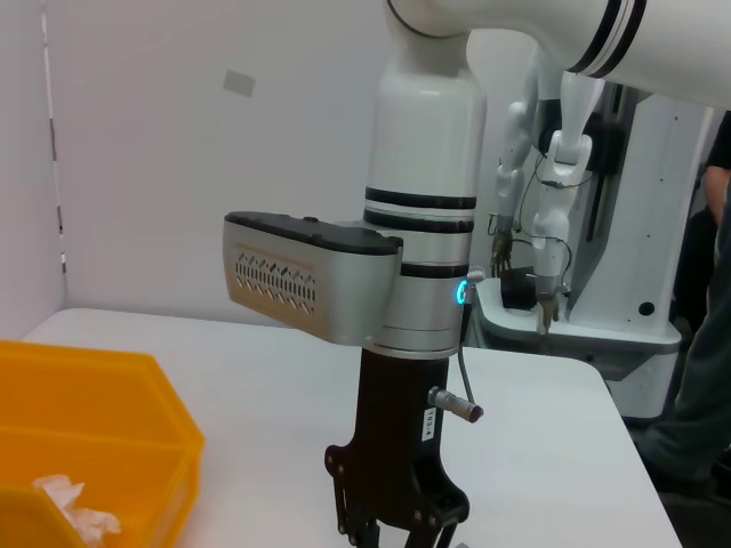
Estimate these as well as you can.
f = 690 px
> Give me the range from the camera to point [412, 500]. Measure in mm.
That's 350 mm.
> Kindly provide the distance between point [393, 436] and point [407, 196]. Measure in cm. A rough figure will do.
Roughly 12 cm in a straight line.
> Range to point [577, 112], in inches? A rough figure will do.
Somewhere near 67 in.
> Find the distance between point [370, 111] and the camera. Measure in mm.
Estimated at 696 mm.
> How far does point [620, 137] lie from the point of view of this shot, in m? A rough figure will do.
I'd say 1.83 m.
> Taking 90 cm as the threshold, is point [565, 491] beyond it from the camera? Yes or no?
no
